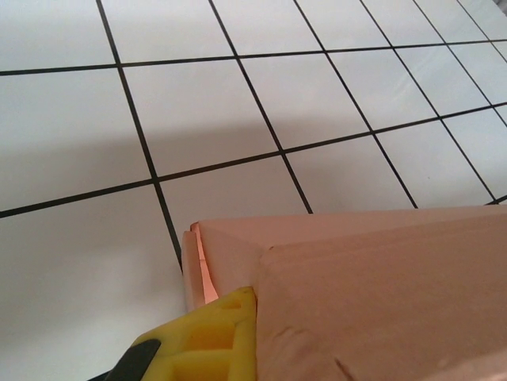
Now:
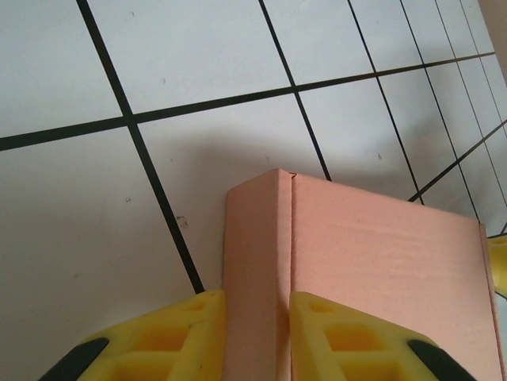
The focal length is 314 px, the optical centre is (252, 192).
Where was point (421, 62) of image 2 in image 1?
[492, 198]
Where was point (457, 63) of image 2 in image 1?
out of view
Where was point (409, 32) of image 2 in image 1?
[472, 172]
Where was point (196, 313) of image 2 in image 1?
on the gripper
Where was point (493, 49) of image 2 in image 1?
out of view
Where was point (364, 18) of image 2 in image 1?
[412, 180]
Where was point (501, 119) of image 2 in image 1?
out of view
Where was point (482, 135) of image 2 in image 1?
out of view
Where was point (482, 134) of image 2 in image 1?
out of view
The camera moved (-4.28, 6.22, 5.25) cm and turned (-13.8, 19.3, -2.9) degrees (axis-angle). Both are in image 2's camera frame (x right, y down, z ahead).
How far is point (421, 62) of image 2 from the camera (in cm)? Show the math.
Match in image 1: (492, 198)
Lens distortion: small
Corrected for the turn = (492, 198) rotated by (13.8, -19.3, 2.9) degrees = (358, 134)
Shift in y = 134 - 62 = 72 px
Pixels from centre = 134 - 192 = -58 px
Depth = (focal length * move down - pixels from centre * move ahead) / shift = (314 * 6.22 - (-58) * 5.25) / 72 = (1953.08 - (-304.5)) / 72 = 2257.58 / 72 = 31.4 cm
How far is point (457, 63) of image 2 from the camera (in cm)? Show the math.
Match in image 1: out of view, so can't triangulate
Depth ~ 36.6 cm
